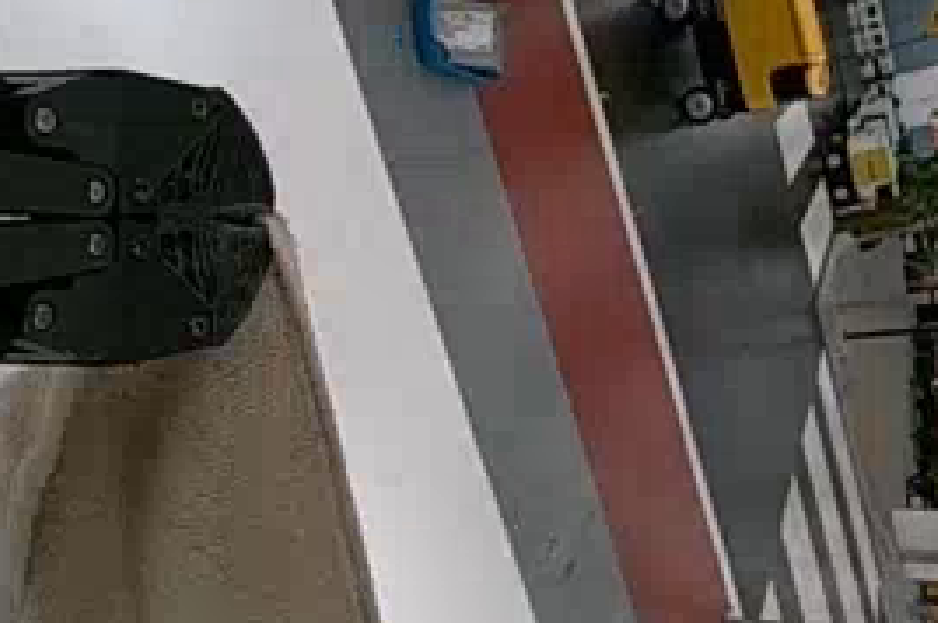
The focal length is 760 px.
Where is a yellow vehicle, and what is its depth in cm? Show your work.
Position in the image: (754, 19)
Opposite edges: (698, 51), (817, 21)
Span in pixels = sqrt((817 - 698)**2 + (51 - 21)**2) = 123 px
Physical span ~ 60.5 cm
Depth = focal length * physical span / span in pixels = 760 * 60.5 / 123 = 373.8 cm
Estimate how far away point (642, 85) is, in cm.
364.2
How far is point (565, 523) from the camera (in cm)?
226.1
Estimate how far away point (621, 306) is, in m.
2.921
